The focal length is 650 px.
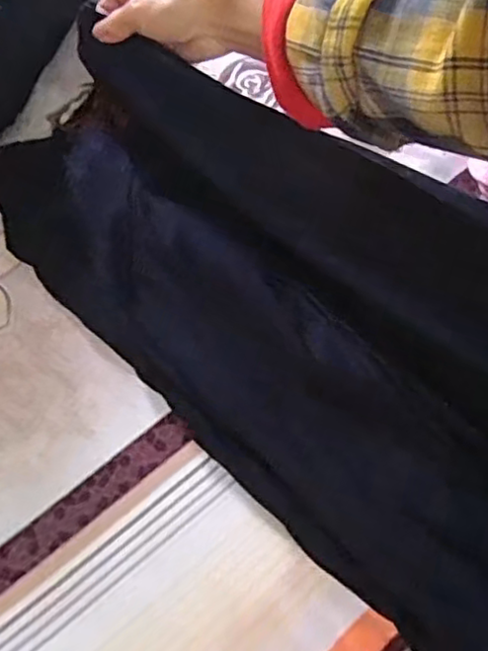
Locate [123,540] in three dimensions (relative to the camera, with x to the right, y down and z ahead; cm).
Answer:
(-7.2, 12.8, 46.7)

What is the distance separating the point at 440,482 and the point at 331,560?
8.1 cm

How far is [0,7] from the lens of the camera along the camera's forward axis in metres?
0.60

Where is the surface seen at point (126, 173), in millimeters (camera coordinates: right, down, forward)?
(-87, -117, 487)

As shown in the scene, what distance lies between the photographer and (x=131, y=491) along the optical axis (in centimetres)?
46.9

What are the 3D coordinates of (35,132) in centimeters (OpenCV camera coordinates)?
(-19.4, -18.3, 60.7)

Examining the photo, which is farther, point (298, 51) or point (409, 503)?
point (409, 503)

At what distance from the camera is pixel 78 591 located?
0.47 meters

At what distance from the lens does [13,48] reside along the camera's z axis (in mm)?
613

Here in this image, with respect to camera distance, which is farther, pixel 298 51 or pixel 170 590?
pixel 170 590

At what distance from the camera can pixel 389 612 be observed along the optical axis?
425mm

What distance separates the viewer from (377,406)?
1.418 ft

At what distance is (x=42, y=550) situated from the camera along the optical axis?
1.550 ft

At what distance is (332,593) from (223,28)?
1.210ft

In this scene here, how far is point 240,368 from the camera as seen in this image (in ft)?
1.47

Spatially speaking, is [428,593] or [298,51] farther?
[428,593]

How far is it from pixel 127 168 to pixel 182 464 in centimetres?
21.2

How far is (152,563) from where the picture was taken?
1.511ft

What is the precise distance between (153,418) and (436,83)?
29.2 centimetres

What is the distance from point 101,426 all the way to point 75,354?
57 millimetres

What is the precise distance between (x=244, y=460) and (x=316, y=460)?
0.151 feet
